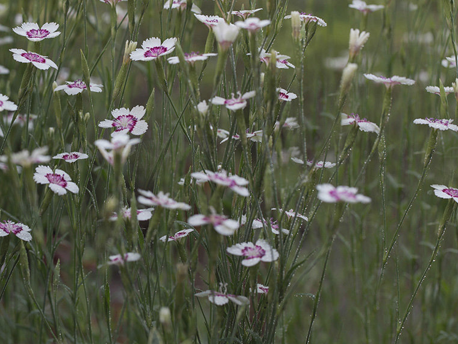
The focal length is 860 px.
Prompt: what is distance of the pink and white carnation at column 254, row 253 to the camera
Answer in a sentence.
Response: Its depth is about 29.0 cm.

